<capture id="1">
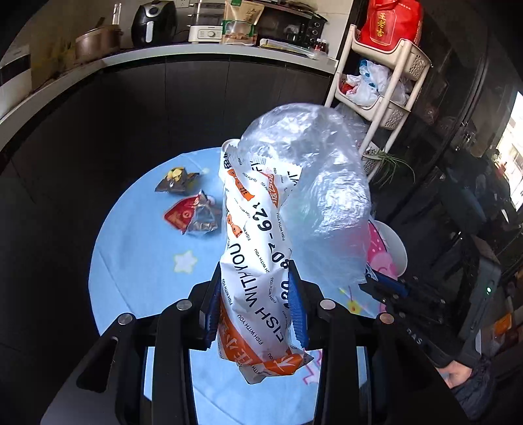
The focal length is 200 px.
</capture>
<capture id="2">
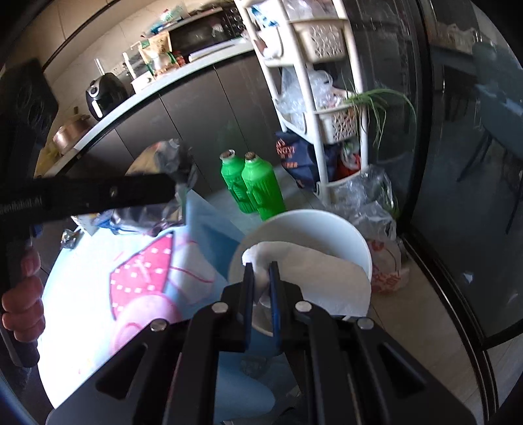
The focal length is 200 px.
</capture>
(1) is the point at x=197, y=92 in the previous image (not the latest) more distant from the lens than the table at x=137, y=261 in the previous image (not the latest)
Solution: yes
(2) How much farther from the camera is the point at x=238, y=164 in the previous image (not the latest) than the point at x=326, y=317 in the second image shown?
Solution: 6.3 cm
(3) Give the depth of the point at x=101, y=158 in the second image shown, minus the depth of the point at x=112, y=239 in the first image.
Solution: 57.8 cm
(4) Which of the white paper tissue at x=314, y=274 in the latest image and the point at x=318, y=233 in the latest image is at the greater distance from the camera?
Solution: the point at x=318, y=233 in the latest image
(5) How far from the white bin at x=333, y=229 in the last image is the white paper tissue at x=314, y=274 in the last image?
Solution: approximately 19.0 cm
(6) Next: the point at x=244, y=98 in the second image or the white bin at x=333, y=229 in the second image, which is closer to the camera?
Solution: the white bin at x=333, y=229 in the second image
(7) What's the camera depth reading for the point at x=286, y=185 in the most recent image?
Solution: approximately 113.5 cm
